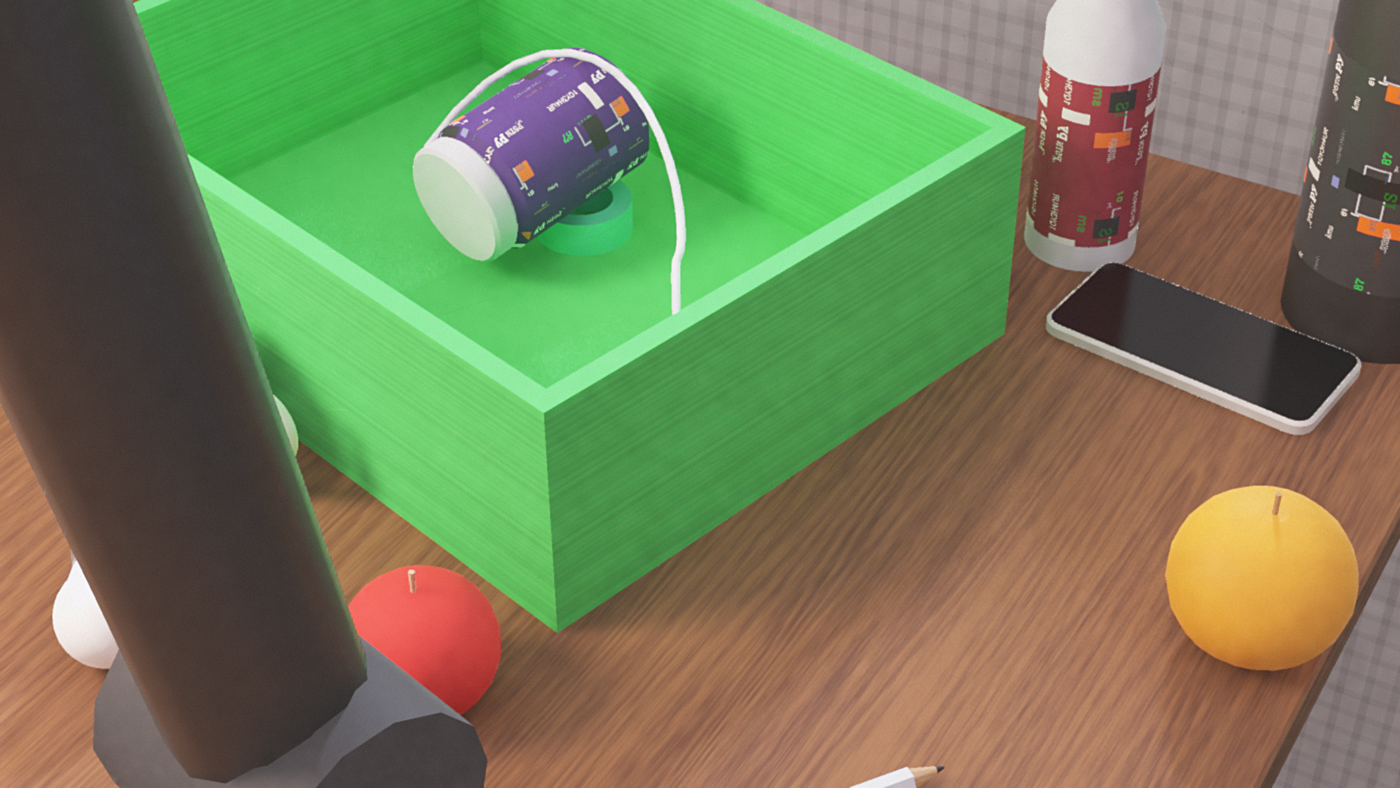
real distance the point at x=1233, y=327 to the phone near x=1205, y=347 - 2.3 cm
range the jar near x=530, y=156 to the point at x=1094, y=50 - 28.0 cm
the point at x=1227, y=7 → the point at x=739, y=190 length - 47.8 cm
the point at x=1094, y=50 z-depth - 105.8 cm
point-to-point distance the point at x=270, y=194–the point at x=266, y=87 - 5.9 cm
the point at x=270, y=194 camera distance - 119.2 cm
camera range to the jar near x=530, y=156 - 108.0 cm
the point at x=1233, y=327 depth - 108.4 cm
